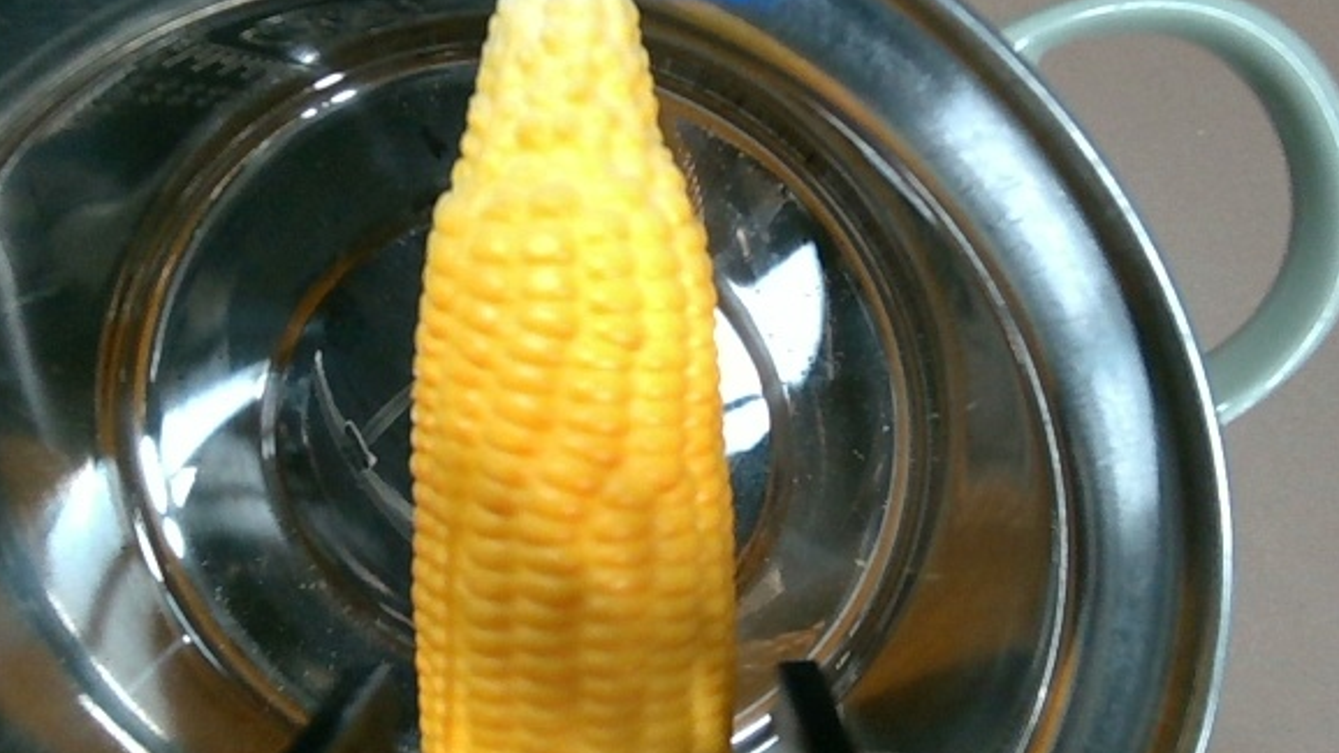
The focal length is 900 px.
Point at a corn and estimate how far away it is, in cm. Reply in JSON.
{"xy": [571, 459], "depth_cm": 12.5}
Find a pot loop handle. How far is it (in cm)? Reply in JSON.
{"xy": [1270, 59], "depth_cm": 12.8}
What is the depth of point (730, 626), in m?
0.14
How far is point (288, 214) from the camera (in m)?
0.21
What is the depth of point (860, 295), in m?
0.21
